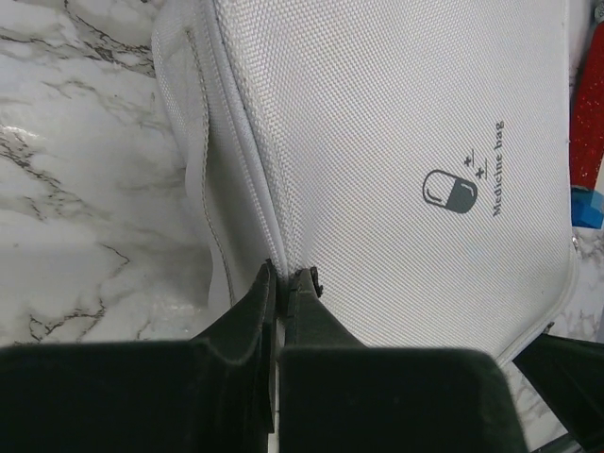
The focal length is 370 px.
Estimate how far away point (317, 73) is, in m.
0.14
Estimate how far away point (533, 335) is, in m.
0.25
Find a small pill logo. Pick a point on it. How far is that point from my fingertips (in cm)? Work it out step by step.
Where the fingertips would meet: pixel (288, 277), depth ~ 14.9 cm
Small pill logo: pixel (449, 192), depth ~ 18.3 cm
Ahead = object depth - fingertip depth = 18.3 - 14.9 = 3.4 cm
Right of the fingertips ~ 7.8 cm
Down from the fingertips ~ -3.8 cm
Straight-line distance = sqrt(ahead**2 + right**2 + down**2) = sqrt(3.4**2 + 7.8**2 + (-3.8)**2) = 9.3 cm
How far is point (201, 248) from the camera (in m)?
0.21
